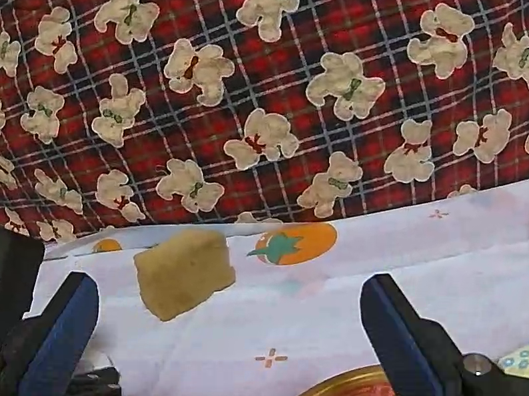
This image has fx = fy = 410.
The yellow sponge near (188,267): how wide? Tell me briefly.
To grasp the yellow sponge near (188,267), the gripper must open about 3.4 in.
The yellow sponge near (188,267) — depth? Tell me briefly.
The camera is separated from the yellow sponge near (188,267) by 13.6 in.
